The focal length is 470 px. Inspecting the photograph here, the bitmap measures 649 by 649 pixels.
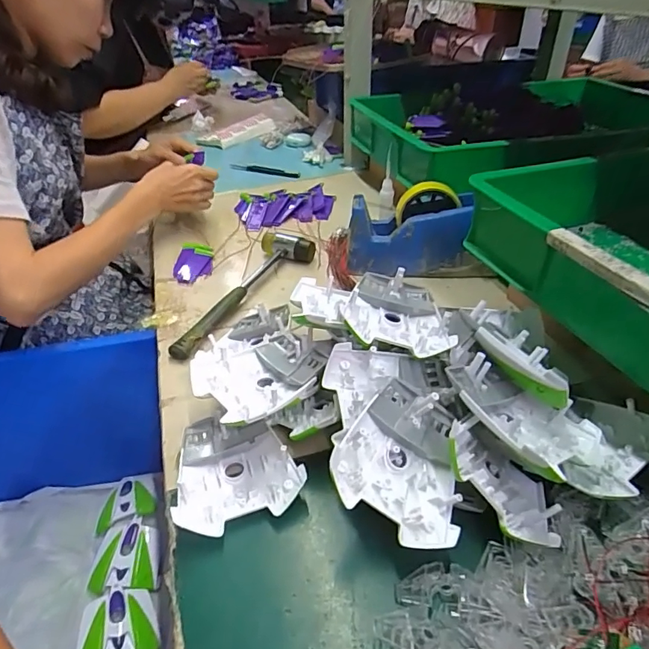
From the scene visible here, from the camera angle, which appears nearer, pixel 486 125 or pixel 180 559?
pixel 180 559

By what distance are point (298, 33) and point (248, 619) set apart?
2.419 metres

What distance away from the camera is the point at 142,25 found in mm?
1319

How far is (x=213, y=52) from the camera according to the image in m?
2.223

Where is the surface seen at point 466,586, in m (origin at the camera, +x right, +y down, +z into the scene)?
(0.095, 0.176, 0.318)

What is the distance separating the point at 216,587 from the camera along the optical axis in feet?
1.091

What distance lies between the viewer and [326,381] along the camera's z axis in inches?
15.62

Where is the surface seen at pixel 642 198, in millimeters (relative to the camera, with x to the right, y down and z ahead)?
(369, -146, 548)

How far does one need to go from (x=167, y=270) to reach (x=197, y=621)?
0.501 metres

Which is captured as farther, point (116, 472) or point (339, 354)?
point (116, 472)

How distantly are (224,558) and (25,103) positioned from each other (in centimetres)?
62.8

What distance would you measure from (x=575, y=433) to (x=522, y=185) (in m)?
0.269

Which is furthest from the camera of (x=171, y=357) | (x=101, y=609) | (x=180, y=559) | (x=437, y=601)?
(x=101, y=609)

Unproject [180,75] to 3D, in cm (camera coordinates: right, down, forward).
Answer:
(-38.6, -66.6, 126.5)

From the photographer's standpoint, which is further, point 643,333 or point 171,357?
point 171,357

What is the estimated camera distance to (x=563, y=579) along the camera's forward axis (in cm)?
31.1

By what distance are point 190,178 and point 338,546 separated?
0.569 m

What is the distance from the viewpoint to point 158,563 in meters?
0.670

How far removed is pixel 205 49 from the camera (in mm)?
2329

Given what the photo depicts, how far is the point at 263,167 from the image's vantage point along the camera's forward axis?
1006mm

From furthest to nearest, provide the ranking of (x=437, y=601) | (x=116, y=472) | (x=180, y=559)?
(x=116, y=472) → (x=180, y=559) → (x=437, y=601)

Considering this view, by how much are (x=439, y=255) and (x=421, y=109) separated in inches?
15.69

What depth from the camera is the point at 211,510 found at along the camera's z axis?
36.9cm
